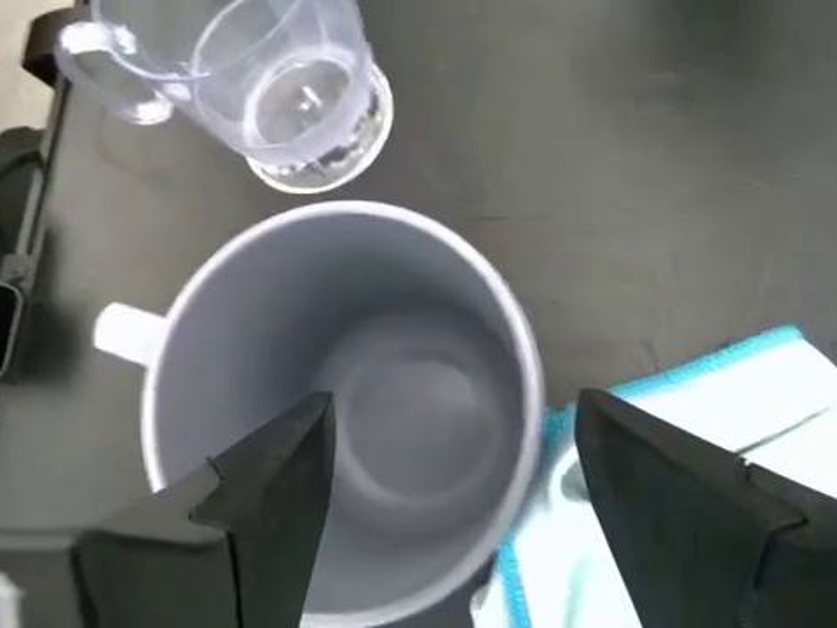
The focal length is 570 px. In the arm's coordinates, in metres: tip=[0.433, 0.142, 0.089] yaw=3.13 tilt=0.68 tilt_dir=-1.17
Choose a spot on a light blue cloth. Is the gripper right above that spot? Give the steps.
Light blue cloth: pixel (750, 393)
Spot straight below the gripper: (511, 433)
Offset right in the picture ≈ 0.069 m
Offset up in the picture ≈ 0.010 m
Picture right, in the arm's axes = (cos(yaw), sin(yaw)) = (cos(3.13), sin(3.13)) = (-1.000, 0.012)
Picture up, in the arm's axes = (-sin(yaw), cos(yaw)) = (-0.012, -1.000)
Move = offset right · picture right + offset up · picture up = 0.069 · (-1.000, 0.012) + 0.010 · (-0.012, -1.000) = (-0.069, -0.009) m
New position = tip + move = (0.433, 0.142) + (-0.069, -0.009) = (0.364, 0.133) m
Length of the move = √((-0.069)² + (-0.009)²) = 0.070 m
Lined up (within 0.02 m)? 0.070 ≥ 0.02, so no
